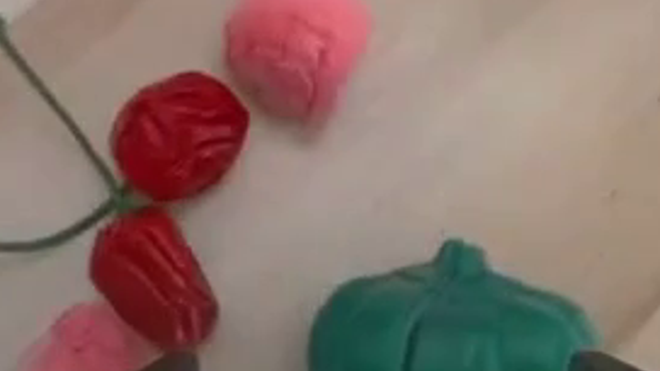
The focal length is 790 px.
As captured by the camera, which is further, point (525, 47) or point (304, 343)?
point (525, 47)

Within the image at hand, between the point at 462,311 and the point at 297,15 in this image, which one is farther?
the point at 297,15

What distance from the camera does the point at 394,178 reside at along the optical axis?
170 mm

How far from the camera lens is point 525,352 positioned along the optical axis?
0.13 metres

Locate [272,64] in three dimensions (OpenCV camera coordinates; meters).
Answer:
(-0.011, -0.023, 0.155)

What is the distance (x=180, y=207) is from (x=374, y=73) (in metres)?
0.05

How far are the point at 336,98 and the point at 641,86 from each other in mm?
78

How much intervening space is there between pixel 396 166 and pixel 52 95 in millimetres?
73

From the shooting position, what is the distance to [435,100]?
17.7cm

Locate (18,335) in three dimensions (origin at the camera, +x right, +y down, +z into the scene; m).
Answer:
(-0.059, 0.029, 0.147)

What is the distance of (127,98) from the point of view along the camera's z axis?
0.536 feet

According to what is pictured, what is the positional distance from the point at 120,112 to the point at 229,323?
0.05 meters

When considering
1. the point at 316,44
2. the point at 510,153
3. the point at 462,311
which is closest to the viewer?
the point at 462,311

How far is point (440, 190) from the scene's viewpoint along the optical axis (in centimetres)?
17.2

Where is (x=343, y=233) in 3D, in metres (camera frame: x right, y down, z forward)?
(0.003, 0.010, 0.165)

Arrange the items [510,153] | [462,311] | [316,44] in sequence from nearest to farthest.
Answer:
[462,311] < [316,44] < [510,153]

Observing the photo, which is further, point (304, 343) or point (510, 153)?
point (510, 153)

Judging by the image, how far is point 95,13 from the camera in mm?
167

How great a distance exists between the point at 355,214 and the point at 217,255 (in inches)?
1.20

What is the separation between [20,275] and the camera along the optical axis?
149 mm

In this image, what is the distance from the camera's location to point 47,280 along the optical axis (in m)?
0.15

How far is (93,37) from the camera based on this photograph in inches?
6.51

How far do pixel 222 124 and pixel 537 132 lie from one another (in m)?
0.07
